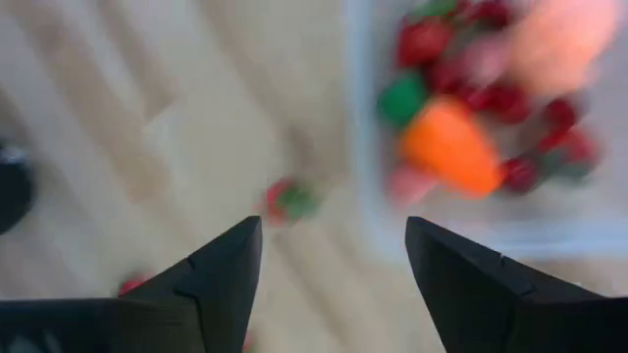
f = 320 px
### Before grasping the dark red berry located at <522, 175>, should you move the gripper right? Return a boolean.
true

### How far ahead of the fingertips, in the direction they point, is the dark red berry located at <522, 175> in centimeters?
about 10.4 cm

